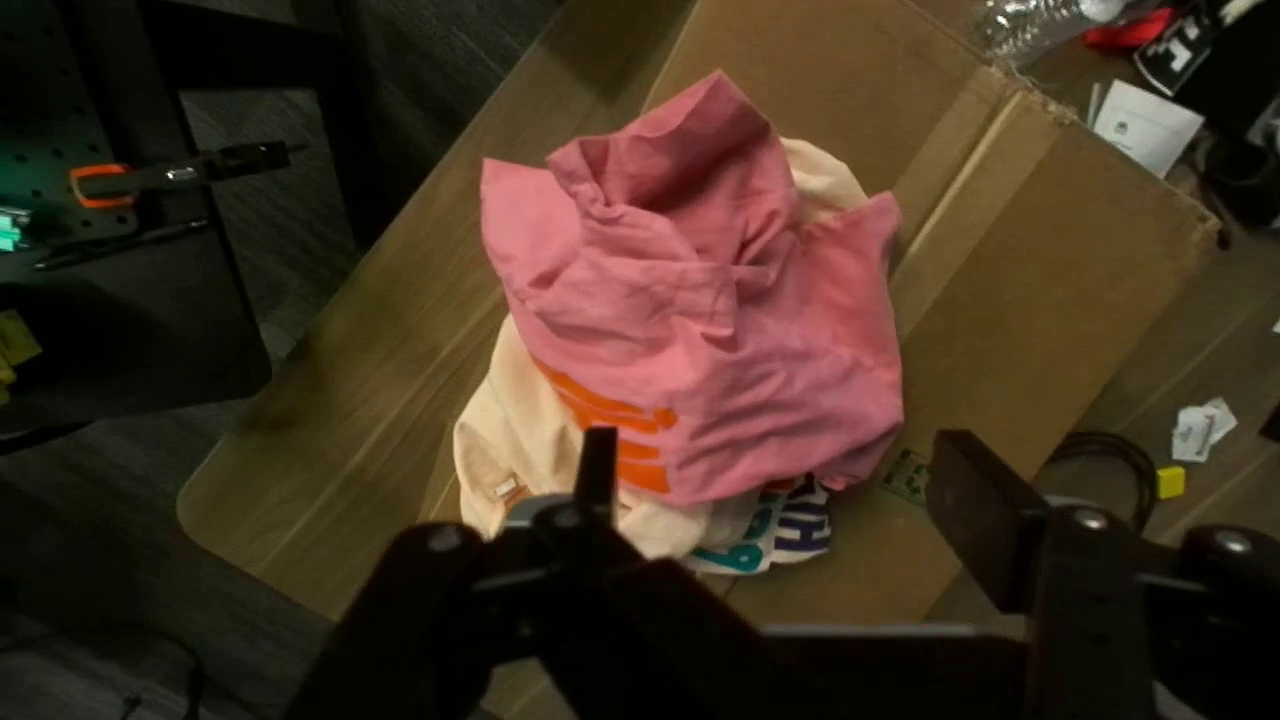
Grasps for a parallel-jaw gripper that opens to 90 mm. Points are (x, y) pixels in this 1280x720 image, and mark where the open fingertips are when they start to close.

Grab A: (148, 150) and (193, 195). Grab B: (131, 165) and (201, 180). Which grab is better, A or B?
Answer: A

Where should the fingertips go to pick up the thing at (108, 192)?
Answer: [[143, 150], [161, 201]]

